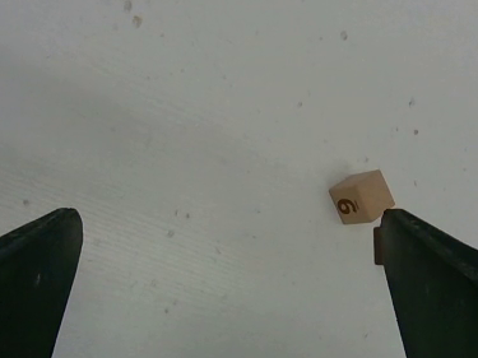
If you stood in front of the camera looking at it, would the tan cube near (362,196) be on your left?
yes

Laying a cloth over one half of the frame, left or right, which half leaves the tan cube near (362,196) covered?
right

